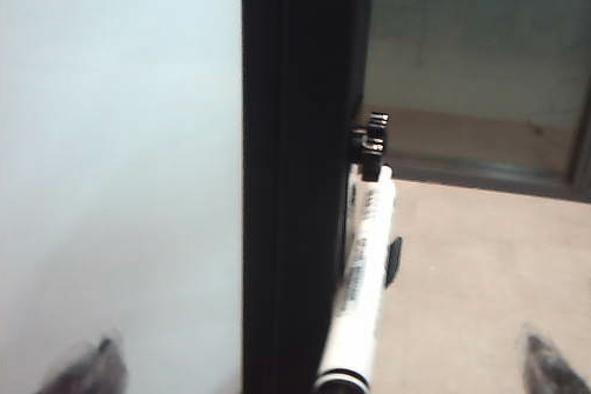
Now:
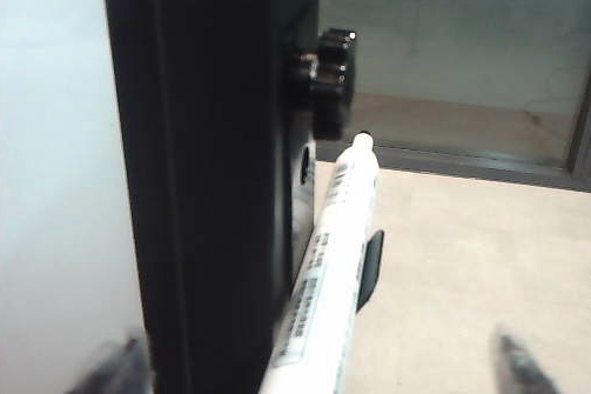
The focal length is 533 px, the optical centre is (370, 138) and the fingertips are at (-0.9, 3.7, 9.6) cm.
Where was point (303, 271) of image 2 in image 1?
[350, 262]
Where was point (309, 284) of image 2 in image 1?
[355, 270]
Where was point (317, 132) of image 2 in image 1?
[364, 177]
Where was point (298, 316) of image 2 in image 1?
[350, 288]
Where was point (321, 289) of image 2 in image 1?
[364, 274]
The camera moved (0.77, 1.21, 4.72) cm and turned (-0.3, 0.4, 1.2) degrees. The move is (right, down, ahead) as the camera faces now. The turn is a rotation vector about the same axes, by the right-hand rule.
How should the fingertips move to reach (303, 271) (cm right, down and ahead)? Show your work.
Match in image 1: (350, 262)
Lens distortion: small
Without the rotation = (350, 262) rotated by (0.3, -0.4, -1.2) degrees = (349, 260)
Disparity in x = 349 − 303 = 46 px
Pixels from centre = 349 − 370 = -21 px
Depth = (focal length × move right − pixels from centre × move ahead) / disparity = (533 × 0.77 − (-21) × 4.72) / 46 = (410.41 − (-99.12)) / 46 = 509.53 / 46 = 11.1 cm
Right of the camera = (x − centre x) × depth / focal length = (303 − 370) × 11.1 / 533 = -1.4 cm
Down from the camera = (y − centre y) × depth / focal length = (271 − 138) × 11.1 / 533 = 2.8 cm
Offset = (right, down, depth) − fingertips = (-1.4, 2.8, 11.1) − (-0.9, 3.7, 9.6) = (-0.5, -0.9, 1.5) cm
Between the fingers? no
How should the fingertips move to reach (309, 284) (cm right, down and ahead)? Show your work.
Match in image 1: (355, 270)
Lens distortion: small
Without the rotation = (355, 270) rotated by (0.3, -0.4, -1.2) degrees = (354, 267)
Disparity in x = 354 − 309 = 45 px
Pixels from centre = 354 − 370 = -16 px
Depth = (focal length × move right − pixels from centre × move ahead) / disparity = (533 × 0.77 − (-16) × 4.72) / 45 = (410.41 − (-75.52)) / 45 = 485.93 / 45 = 10.8 cm
Right of the camera = (x − centre x) × depth / focal length = (309 − 370) × 10.8 / 533 = -1.2 cm
Down from the camera = (y − centre y) × depth / focal length = (284 − 138) × 10.8 / 533 = 3.0 cm
Offset = (right, down, depth) − fingertips = (-1.2, 3.0, 10.8) − (-0.9, 3.7, 9.6) = (-0.3, -0.7, 1.2) cm
Between the fingers? maybe
